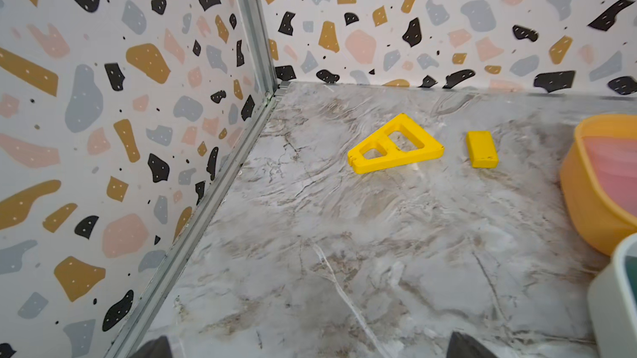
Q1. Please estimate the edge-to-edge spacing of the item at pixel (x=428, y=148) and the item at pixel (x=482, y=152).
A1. About 0.03 metres

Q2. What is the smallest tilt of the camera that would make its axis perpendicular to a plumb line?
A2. About 47°

